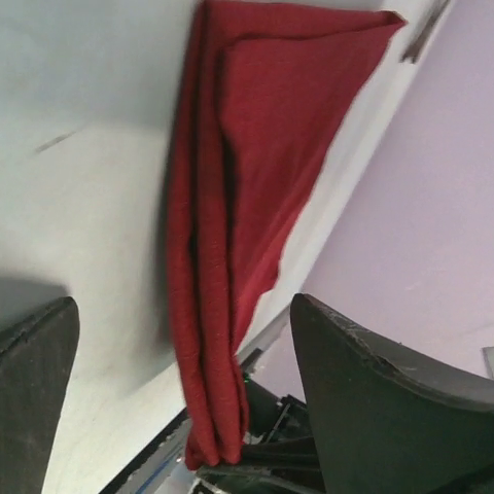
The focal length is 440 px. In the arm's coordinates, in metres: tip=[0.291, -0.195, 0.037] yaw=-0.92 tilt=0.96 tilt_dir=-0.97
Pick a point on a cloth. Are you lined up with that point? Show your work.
Cloth: pixel (283, 59)
Spot straight below the gripper: (107, 260)
Offset right in the image ≈ 0.102 m
Offset up in the image ≈ 0.033 m
Image right, in the arm's axes = (cos(yaw), sin(yaw)) = (cos(-0.92), sin(-0.92)) = (0.606, -0.796)
Image up, in the arm's axes = (-sin(yaw), cos(yaw)) = (0.796, 0.606)
Move = offset right × image right + offset up × image up = 0.102 × (0.606, -0.796) + 0.033 × (0.796, 0.606) = (0.088, -0.061) m
Target = tip + move = (0.291, -0.195) + (0.088, -0.061) = (0.379, -0.256) m
Distance to move = √(0.088² + (-0.061)²) = 0.107 m
Lined up (within 0.02 m)? 0.107 ≥ 0.02, so no
